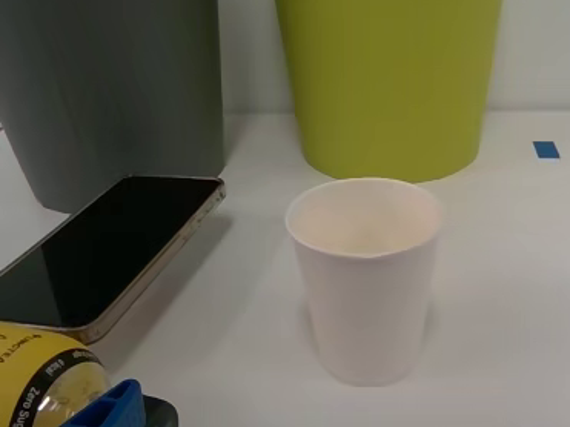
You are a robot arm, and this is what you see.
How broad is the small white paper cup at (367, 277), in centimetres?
5.7 centimetres.
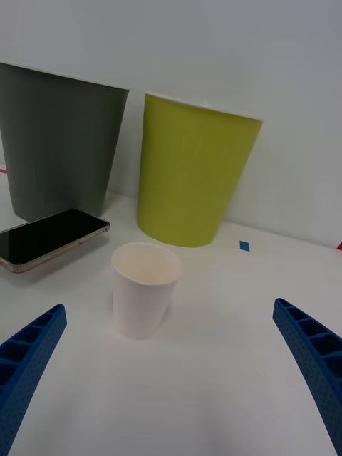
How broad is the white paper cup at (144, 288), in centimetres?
6.0 centimetres.
